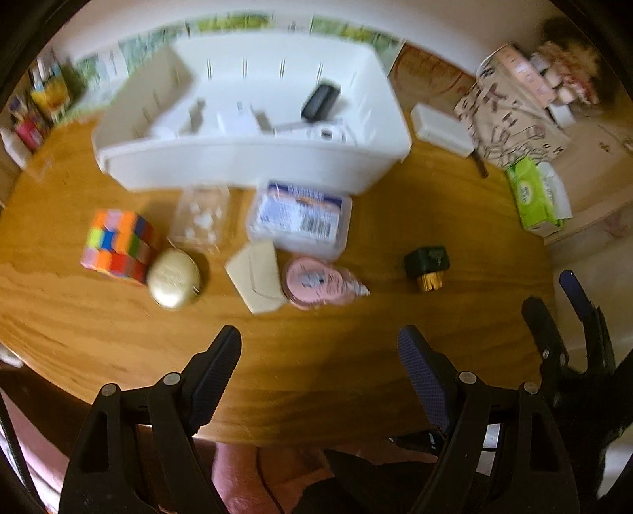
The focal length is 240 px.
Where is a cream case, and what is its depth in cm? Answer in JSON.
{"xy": [256, 277], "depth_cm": 19.3}
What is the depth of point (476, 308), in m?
0.25
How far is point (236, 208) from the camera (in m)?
0.23
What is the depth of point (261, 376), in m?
0.19
